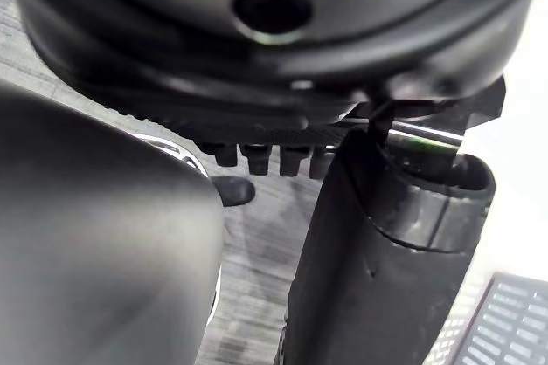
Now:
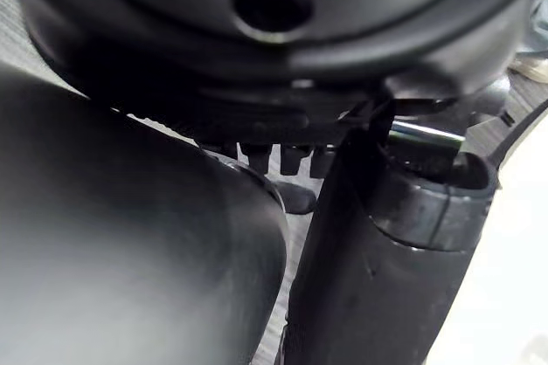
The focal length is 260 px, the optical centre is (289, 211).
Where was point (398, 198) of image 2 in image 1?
on the gripper
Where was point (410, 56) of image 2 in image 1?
on the gripper
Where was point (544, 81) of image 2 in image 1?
hidden
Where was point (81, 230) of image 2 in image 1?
out of view
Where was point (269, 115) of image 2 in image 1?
on the gripper
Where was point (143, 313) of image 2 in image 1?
out of view
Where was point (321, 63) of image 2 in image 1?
moved
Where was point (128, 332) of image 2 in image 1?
out of view
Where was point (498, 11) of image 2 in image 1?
on the gripper
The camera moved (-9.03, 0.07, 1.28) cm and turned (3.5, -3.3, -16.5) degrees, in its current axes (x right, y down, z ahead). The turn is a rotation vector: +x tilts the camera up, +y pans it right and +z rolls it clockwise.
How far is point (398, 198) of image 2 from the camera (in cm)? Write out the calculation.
Same point in image 1: it moves with the camera, so can't triangulate
Depth by eye ≈ 4.9 cm
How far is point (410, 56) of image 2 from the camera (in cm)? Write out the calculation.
Same point in image 1: it moves with the camera, so can't triangulate
Depth by eye ≈ 4.4 cm
